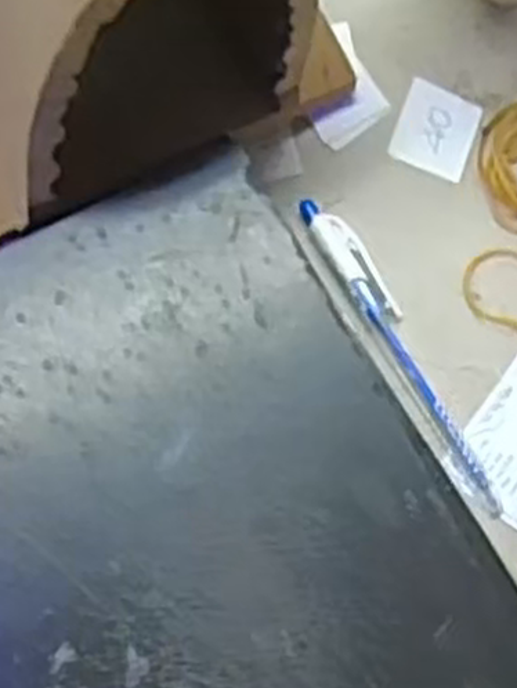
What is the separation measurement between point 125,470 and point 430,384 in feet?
0.40

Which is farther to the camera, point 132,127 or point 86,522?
point 132,127

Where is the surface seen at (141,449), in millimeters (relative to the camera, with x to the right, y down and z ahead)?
(-38, 35, 356)

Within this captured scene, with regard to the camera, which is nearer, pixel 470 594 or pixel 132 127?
pixel 470 594

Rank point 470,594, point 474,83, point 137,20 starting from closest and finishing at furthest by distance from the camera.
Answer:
point 470,594 → point 137,20 → point 474,83

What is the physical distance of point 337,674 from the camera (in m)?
0.34

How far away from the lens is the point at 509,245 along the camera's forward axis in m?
0.42

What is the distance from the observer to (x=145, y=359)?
0.36 metres

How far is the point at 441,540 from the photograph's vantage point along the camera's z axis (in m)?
0.35

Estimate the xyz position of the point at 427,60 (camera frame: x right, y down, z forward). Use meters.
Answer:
(0.068, -0.112, 0.439)

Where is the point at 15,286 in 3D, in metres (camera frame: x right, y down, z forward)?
(-0.079, -0.018, 0.371)

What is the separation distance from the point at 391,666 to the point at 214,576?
6.5 cm

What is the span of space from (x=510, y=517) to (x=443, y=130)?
0.508 feet

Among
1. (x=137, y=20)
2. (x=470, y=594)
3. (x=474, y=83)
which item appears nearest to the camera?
(x=470, y=594)

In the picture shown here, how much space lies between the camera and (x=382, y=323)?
40.5 cm

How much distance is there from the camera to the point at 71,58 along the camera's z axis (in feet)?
1.05

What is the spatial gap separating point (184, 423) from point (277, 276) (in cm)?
5.9

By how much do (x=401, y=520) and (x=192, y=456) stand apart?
0.237ft

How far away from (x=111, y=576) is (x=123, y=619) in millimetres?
14

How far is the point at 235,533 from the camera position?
34.8cm

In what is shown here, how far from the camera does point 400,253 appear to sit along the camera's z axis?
1.364ft

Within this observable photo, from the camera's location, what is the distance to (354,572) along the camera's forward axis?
34.6 cm
